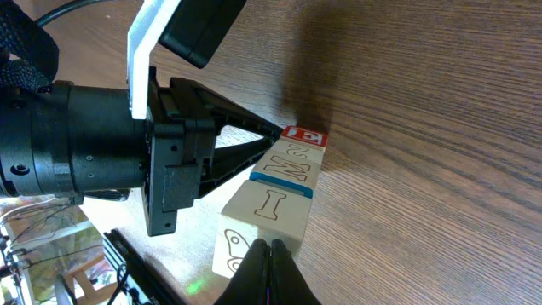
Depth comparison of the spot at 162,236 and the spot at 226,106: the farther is the spot at 162,236.
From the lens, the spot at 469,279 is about 0.16 m away.
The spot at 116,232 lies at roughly 0.50 m from the camera.
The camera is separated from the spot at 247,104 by 0.24 m.
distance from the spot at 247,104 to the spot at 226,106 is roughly 0.08 m
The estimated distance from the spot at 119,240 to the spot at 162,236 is 0.16 m.
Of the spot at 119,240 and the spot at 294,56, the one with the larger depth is the spot at 119,240.
